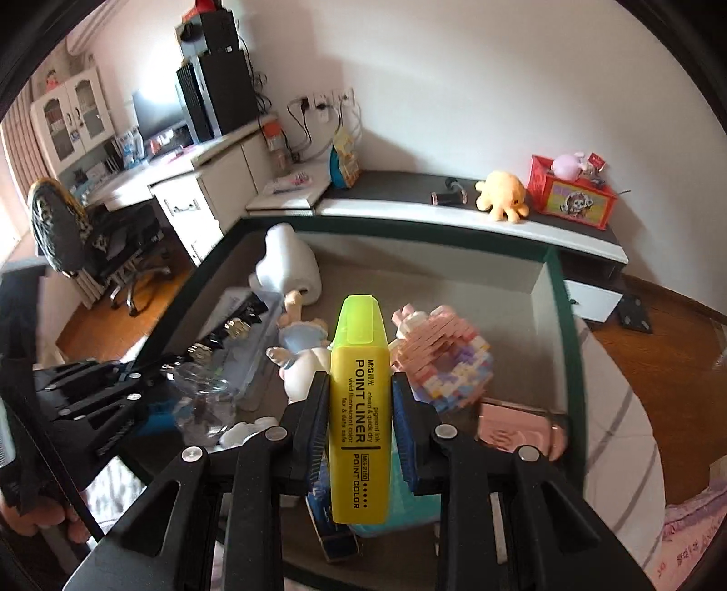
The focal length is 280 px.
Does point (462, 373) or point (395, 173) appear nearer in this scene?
point (462, 373)

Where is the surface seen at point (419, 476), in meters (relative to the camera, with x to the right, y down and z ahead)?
(0.016, 0.043, 0.063)

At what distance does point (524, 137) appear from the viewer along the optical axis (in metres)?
0.791

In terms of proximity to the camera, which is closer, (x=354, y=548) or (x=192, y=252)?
(x=354, y=548)

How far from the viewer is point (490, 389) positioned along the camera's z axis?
0.550 feet

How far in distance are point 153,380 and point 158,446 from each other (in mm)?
47

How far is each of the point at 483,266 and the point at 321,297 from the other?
0.452 ft

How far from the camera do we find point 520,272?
0.202m

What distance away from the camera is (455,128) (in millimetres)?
876

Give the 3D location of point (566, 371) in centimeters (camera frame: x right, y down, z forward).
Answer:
(12.2, 3.5, 12.7)

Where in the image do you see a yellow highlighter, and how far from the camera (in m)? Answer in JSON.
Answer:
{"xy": [359, 427], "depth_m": 0.095}

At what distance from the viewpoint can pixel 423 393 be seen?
0.423 ft

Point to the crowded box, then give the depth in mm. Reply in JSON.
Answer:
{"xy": [559, 290], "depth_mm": 158}

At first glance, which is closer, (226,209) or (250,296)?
(250,296)

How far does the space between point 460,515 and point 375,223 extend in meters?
0.205

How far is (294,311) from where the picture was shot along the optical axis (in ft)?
0.605

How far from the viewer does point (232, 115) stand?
2.655ft

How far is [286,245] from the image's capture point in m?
0.207

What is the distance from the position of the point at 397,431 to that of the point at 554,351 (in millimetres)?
133
